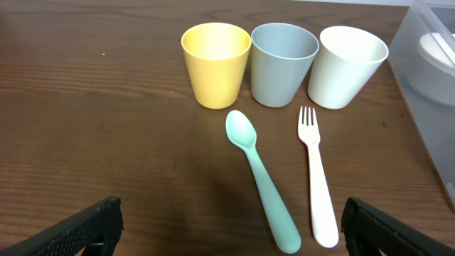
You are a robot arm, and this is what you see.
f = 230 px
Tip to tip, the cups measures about 4 inches.
